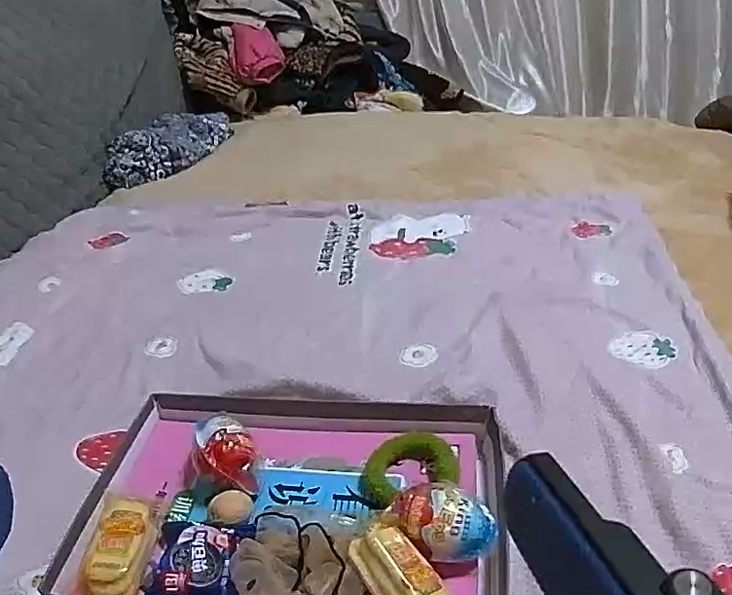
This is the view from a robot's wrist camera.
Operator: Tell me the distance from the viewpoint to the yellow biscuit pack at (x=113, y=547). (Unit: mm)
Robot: It's 366 millimetres away.
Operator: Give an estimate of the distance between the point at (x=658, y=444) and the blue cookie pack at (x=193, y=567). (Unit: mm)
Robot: Best guess: 384 millimetres.
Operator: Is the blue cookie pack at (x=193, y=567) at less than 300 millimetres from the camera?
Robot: Nope.
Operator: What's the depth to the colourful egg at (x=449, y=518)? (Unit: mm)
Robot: The depth is 366 millimetres.
